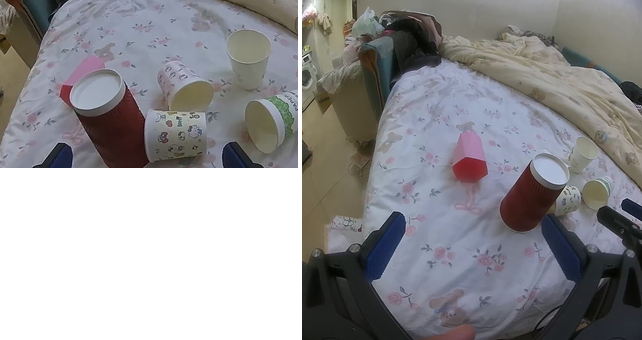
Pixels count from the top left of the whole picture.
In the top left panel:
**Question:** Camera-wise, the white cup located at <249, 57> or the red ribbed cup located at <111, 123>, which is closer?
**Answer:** red ribbed cup

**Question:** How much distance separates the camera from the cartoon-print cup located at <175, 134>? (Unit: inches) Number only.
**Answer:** 8.5

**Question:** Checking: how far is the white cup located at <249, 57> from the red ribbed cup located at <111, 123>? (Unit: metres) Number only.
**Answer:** 0.232

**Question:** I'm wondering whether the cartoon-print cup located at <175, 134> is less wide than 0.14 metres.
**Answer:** Yes

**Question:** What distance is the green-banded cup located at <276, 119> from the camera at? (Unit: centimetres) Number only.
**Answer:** 18.1

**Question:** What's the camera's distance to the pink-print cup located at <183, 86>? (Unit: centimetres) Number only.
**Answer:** 24.6

